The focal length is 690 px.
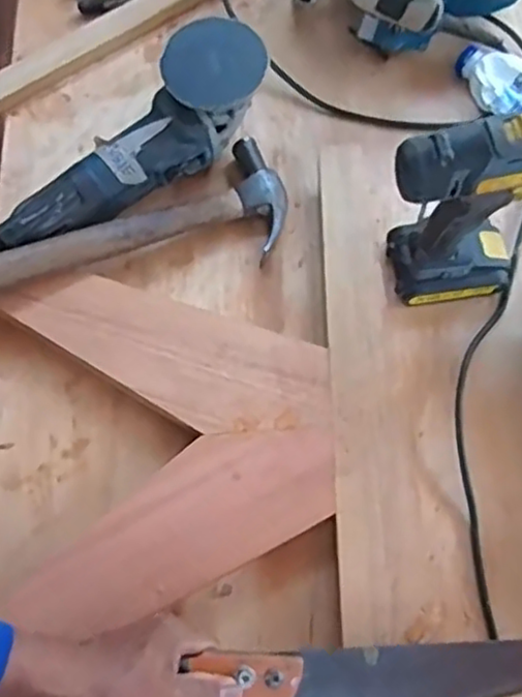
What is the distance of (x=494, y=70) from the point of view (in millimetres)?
730

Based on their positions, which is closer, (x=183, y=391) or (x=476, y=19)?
(x=183, y=391)

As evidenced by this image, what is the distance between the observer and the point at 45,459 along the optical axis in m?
0.61

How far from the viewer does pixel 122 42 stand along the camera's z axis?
769 millimetres

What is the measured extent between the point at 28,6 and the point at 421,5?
0.45 m

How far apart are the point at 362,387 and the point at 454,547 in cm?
15.6

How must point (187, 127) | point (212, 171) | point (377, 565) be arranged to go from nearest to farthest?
1. point (377, 565)
2. point (187, 127)
3. point (212, 171)

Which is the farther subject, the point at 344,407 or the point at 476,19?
the point at 476,19

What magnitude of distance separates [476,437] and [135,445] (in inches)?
12.02

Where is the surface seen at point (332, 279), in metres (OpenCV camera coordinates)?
(0.065, -0.063, 0.631)

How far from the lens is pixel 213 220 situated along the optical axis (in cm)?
67.3

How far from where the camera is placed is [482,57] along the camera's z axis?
733 mm

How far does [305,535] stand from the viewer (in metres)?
0.58

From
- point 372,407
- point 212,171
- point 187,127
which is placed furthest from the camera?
point 212,171

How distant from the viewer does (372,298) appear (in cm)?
62.6

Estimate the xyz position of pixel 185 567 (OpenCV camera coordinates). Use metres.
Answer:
(-0.061, 0.177, 0.546)

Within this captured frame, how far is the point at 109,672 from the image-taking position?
1.444ft

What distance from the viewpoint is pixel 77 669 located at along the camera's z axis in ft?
1.43

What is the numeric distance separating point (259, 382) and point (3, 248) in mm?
264

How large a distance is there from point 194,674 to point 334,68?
2.042ft

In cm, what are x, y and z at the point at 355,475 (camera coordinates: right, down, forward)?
(7.8, 10.5, 56.8)

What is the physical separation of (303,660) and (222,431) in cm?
19.2

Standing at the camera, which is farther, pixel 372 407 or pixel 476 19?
pixel 476 19
